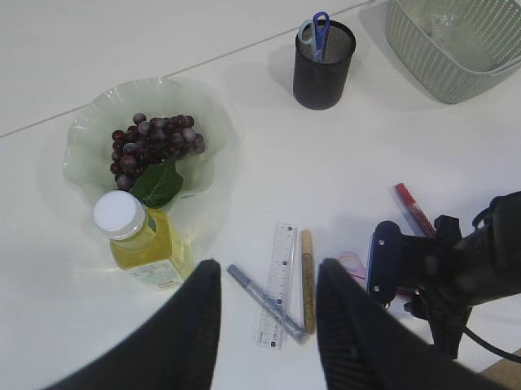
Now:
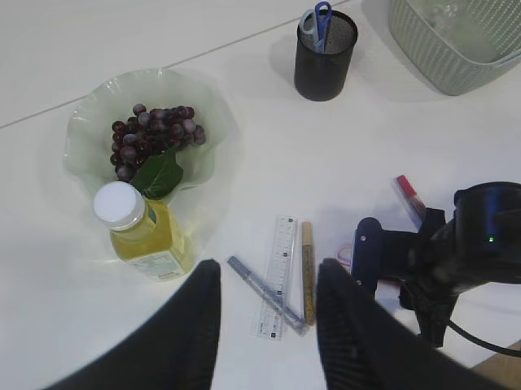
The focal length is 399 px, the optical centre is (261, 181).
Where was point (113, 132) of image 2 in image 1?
[113, 141]
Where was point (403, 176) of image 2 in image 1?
[402, 184]
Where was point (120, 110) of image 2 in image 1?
[120, 119]
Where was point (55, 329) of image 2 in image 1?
[54, 339]
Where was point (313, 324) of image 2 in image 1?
[314, 330]
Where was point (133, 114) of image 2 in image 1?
[133, 123]
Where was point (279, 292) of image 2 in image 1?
[279, 301]
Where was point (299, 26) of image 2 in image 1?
[297, 36]
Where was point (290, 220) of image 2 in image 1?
[289, 228]
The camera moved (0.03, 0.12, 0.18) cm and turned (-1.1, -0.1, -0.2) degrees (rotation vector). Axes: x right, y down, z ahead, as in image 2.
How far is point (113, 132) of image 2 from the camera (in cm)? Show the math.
Match in image 1: (113, 141)
Lens distortion: small
With the camera's turn undone = (113, 141) rotated by (1.1, 0.1, 0.2) degrees = (114, 133)
Shift in x = 114 - 113 = 1 px, too small to triangulate
Estimated depth ~ 59.7 cm
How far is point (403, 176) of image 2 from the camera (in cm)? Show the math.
Match in image 1: (402, 184)
Lens distortion: small
With the camera's turn undone = (402, 184) rotated by (1.1, 0.1, 0.2) degrees = (403, 177)
Shift in y = 177 - 176 = 1 px, too small to triangulate
Estimated depth ~ 55.5 cm
